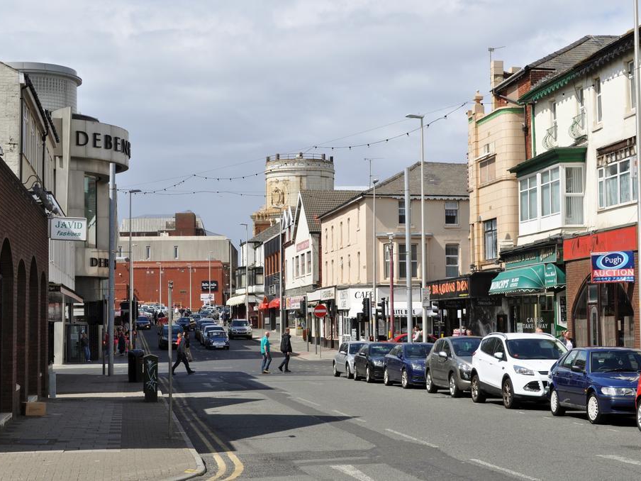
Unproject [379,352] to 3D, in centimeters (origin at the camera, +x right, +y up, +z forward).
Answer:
(207, -394, 3456)

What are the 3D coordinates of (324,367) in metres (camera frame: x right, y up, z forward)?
(0.18, -5.86, 45.47)

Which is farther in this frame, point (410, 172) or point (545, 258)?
point (410, 172)

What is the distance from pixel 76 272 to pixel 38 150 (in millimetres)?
20000

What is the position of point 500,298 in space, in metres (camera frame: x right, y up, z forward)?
(7.67, -2.47, 42.12)

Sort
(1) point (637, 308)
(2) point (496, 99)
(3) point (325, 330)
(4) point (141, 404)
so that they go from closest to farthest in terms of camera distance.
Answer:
(4) point (141, 404) < (1) point (637, 308) < (2) point (496, 99) < (3) point (325, 330)

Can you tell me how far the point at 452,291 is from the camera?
1850 inches

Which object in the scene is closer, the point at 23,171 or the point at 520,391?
the point at 520,391

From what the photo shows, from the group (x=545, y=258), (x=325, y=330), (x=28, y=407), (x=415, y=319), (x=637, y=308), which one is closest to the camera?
(x=28, y=407)

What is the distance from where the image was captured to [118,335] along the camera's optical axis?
208ft

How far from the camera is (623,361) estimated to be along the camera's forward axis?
1912cm

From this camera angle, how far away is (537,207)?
36125 mm

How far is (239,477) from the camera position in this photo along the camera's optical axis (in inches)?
486

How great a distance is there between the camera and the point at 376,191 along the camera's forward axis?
60219mm

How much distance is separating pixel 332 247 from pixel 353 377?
33000mm

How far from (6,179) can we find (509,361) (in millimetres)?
11775

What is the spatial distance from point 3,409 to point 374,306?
3914 centimetres

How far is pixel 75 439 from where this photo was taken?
52.9 ft

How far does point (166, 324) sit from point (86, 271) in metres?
20.2

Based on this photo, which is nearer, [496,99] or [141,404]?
[141,404]

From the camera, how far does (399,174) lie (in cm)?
6172

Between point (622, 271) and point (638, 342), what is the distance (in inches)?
104

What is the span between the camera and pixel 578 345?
3437 cm
